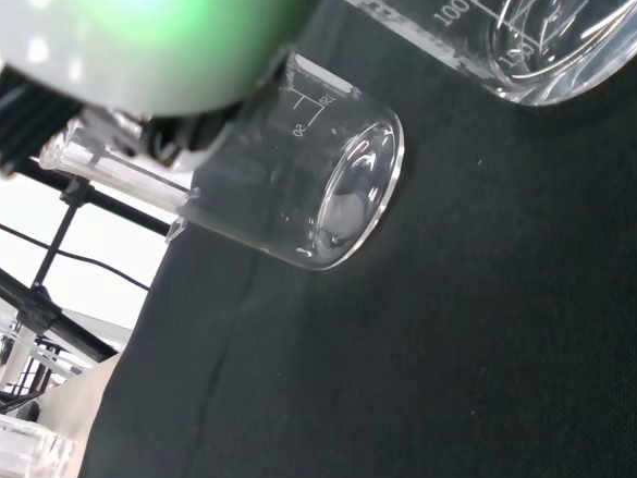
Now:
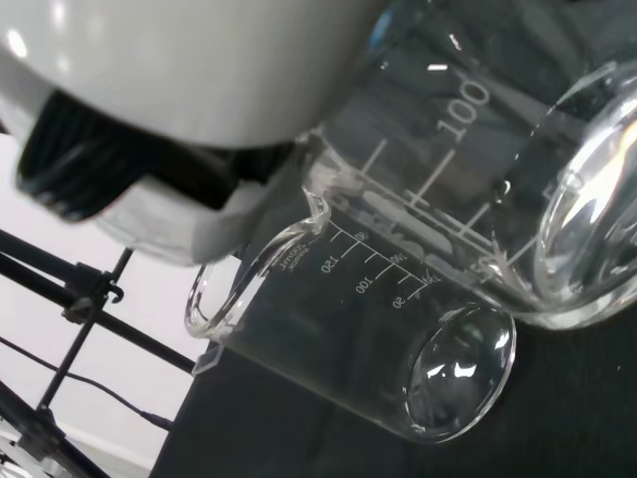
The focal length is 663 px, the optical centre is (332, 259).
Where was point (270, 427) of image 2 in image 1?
[216, 278]
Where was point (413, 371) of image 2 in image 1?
[320, 203]
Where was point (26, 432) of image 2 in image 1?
[22, 309]
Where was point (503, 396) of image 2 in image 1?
[388, 209]
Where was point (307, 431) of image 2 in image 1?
[242, 277]
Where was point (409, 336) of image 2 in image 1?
[310, 165]
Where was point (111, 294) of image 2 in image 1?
hidden
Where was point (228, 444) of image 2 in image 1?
[186, 300]
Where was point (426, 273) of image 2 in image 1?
[319, 94]
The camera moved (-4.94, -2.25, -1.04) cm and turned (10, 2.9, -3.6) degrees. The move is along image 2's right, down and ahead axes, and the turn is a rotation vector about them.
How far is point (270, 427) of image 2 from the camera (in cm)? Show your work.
In image 1: (216, 278)
Lens distortion: small
Without the rotation = (216, 278) rotated by (-10, -2.9, 3.6) degrees = (174, 388)
Shift in x = 174 - 270 = -96 px
Pixels from centre = 174 - 332 = -158 px
Depth = (focal length · move right - pixels from centre · move ahead) / shift = (663 · (-4.94) - (-158) · (-1.04)) / (-96) = (-3275.22 - 164.32) / (-96) = -3439.54 / (-96) = 35.8 cm
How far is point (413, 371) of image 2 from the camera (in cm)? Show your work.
In image 1: (320, 203)
Lens distortion: small
Without the rotation = (320, 203) rotated by (-10, -2.9, 3.6) degrees = (286, 317)
Shift in x = 286 - 413 = -127 px
Pixels from centre = 286 - 332 = -46 px
Depth = (focal length · move right - pixels from centre · move ahead) / shift = (663 · (-4.94) - (-46) · (-1.04)) / (-127) = (-3275.22 - 47.84) / (-127) = -3323.06 / (-127) = 26.2 cm
